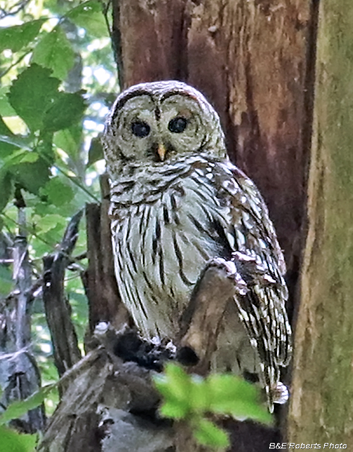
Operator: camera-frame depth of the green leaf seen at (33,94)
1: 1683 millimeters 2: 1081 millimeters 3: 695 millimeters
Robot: 2
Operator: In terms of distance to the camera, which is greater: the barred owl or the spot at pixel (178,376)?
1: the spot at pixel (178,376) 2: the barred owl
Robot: 2
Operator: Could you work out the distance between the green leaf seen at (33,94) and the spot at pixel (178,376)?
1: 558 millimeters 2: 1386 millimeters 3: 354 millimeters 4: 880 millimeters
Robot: 1
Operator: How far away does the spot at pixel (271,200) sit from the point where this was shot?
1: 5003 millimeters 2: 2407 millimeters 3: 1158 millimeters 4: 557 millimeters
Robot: 3
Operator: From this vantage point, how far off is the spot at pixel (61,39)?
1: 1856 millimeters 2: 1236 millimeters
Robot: 2
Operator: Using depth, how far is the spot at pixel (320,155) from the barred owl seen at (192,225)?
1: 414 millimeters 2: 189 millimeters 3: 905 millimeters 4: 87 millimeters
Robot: 2
